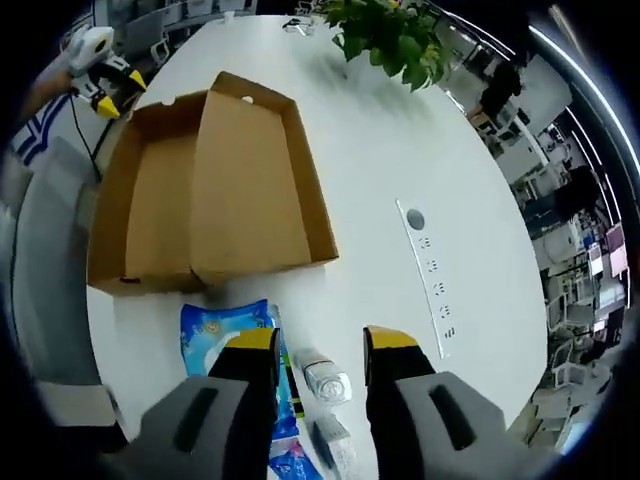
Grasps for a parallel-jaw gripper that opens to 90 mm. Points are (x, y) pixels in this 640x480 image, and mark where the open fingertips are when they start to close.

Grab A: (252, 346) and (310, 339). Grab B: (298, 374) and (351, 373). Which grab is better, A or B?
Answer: B

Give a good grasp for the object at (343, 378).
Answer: [[296, 382], [351, 375]]

